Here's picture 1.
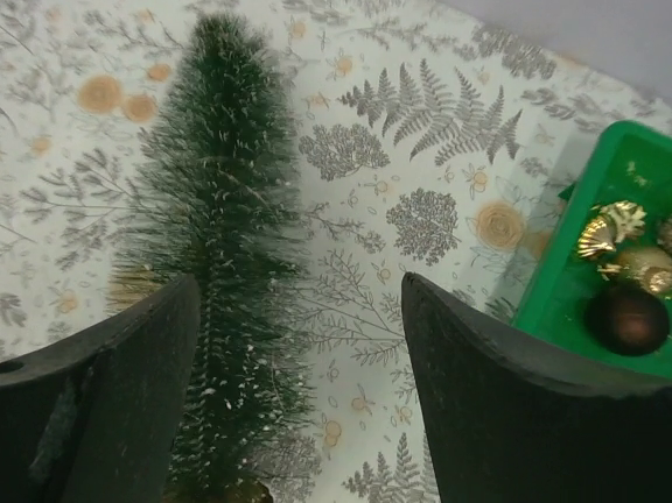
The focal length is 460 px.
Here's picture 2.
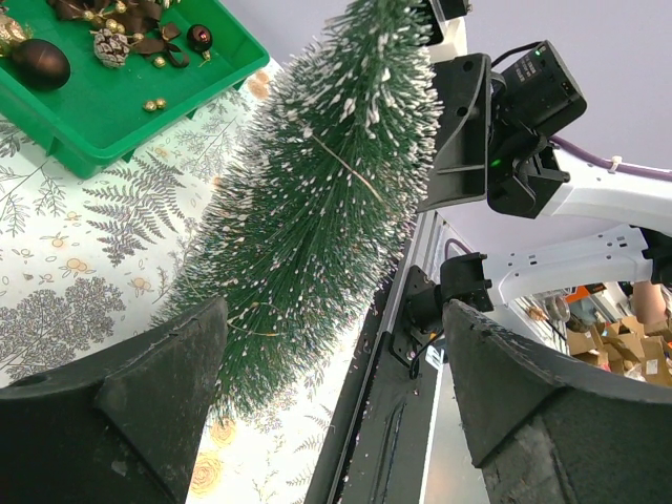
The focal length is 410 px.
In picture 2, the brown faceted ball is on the left.
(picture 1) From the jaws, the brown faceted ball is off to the right as seen in the photo.
